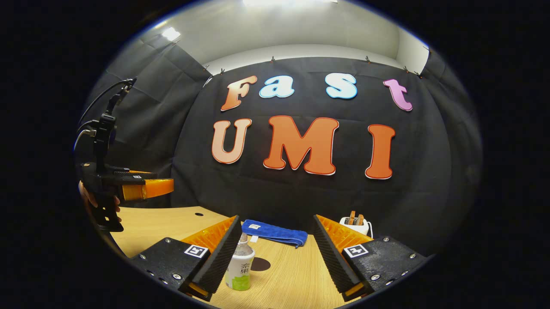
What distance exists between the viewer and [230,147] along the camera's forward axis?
833mm

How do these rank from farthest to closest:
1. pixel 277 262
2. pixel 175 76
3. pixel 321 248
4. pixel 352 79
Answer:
pixel 175 76 → pixel 352 79 → pixel 277 262 → pixel 321 248

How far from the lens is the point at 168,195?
0.82 m

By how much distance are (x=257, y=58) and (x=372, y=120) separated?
138.4 cm

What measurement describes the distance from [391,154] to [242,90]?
112.4 cm

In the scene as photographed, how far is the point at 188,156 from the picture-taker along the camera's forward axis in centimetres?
91.7

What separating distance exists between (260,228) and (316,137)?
0.57 m

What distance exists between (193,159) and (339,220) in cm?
104.8

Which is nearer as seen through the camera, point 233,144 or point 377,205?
point 377,205

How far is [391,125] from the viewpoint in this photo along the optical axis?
1.754 feet

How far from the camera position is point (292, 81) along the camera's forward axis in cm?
82.6

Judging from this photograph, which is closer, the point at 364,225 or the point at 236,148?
the point at 364,225

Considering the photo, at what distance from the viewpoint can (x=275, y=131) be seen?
73.8cm

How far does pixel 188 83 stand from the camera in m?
1.02

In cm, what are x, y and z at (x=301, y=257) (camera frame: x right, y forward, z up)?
(9.6, 38.0, -42.0)

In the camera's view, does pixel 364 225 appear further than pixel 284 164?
No

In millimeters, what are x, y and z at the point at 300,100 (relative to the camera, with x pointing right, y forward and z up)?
(144, 756, 393)

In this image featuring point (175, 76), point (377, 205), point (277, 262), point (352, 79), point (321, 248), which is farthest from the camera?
point (175, 76)

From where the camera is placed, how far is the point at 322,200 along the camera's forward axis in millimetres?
599

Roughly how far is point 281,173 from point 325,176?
0.22m

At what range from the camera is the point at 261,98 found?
858mm

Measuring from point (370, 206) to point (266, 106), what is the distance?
0.87 metres

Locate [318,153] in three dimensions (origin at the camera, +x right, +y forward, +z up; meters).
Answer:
(0.199, 0.632, 0.024)
